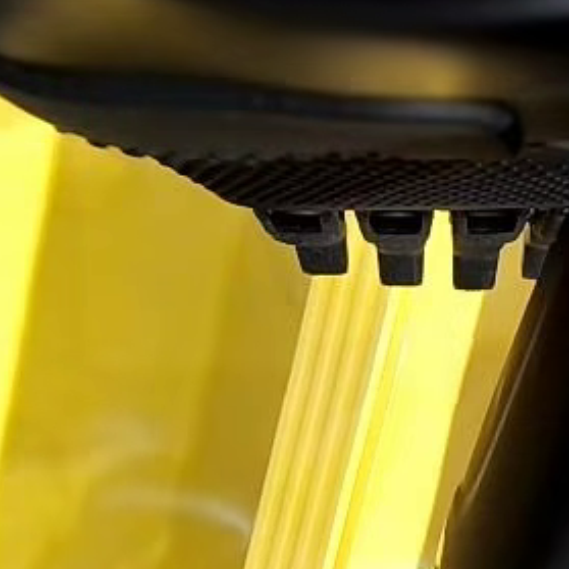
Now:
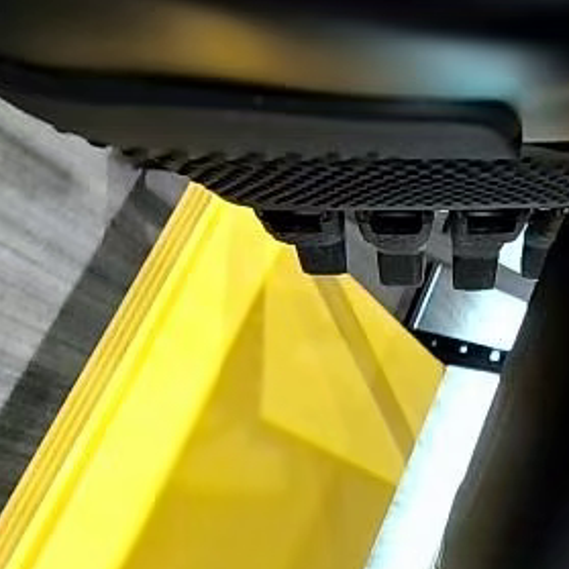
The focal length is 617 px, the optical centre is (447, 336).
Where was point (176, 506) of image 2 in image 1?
[78, 214]
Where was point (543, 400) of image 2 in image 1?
on the gripper
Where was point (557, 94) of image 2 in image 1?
on the gripper
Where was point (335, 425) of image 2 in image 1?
hidden
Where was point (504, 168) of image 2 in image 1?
on the gripper
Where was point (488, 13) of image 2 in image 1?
on the gripper
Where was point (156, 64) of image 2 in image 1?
on the gripper
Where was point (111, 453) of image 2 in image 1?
out of view
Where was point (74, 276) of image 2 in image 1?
out of view
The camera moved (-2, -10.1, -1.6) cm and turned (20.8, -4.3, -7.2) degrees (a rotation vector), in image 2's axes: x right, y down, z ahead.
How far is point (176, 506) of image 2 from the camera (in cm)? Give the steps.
Match in image 1: (78, 214)
Lens distortion: small
Corrected for the turn = (78, 214) rotated by (-20.8, 4.3, 7.2) degrees = (147, 400)
Shift in y = 400 - 506 = -106 px
Pixels from centre = 400 - 336 = 64 px
Depth = (focal length × move down - pixels from centre × move ahead) / shift = (617 × (-10.1) - 64 × (-1.6)) / (-106) = (-6231.7 - (-102.4)) / (-106) = -6129.3 / (-106) = 57.8 cm
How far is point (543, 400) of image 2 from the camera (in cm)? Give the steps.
Match in image 1: it moves with the camera, so can't triangulate
Estimated depth ≈ 6.5 cm
